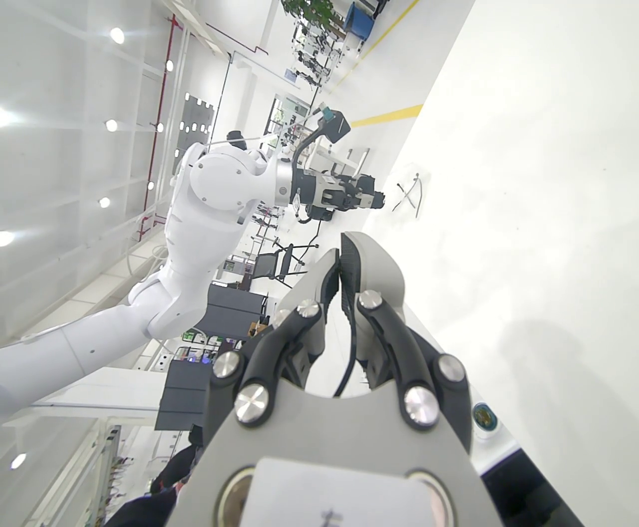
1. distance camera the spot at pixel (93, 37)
417.3 cm
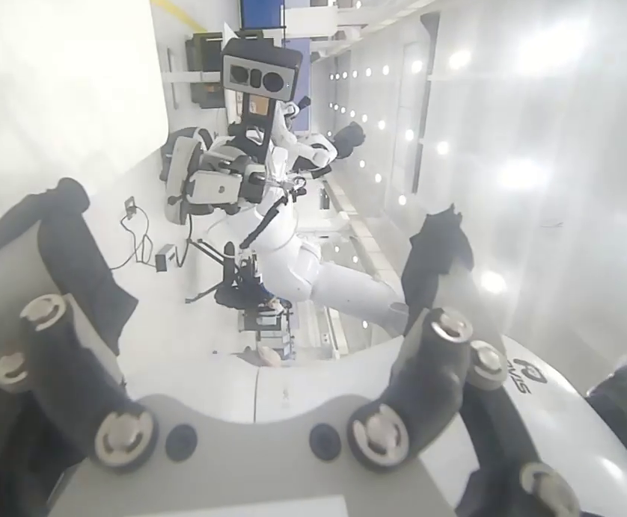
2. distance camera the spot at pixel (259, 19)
596.3 cm
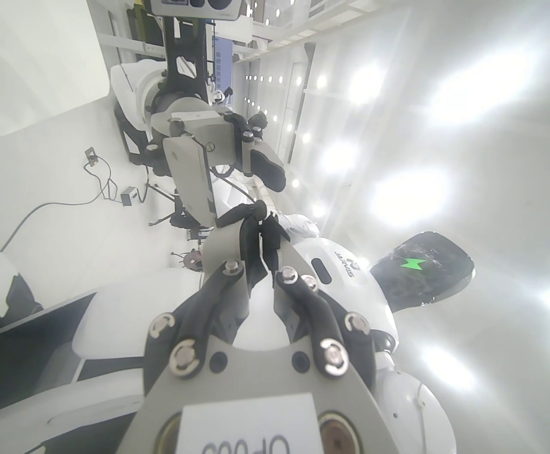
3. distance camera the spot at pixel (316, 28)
587.4 cm
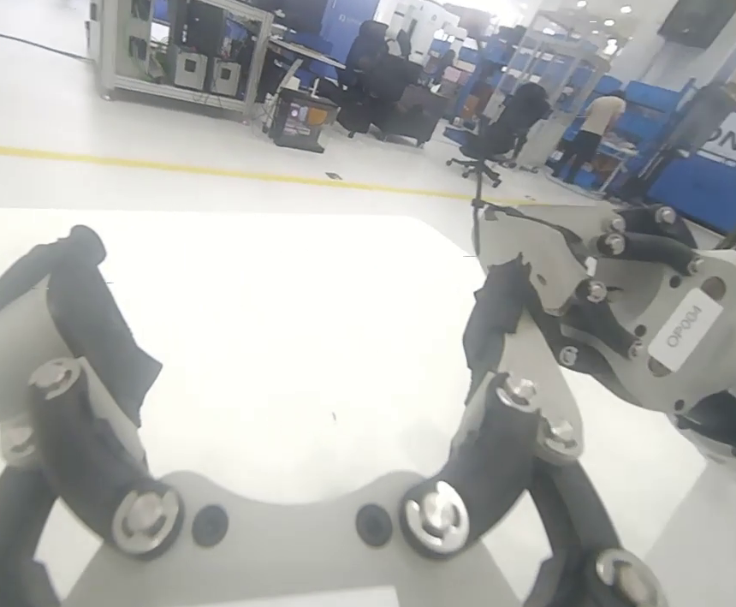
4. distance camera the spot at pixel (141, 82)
247.3 cm
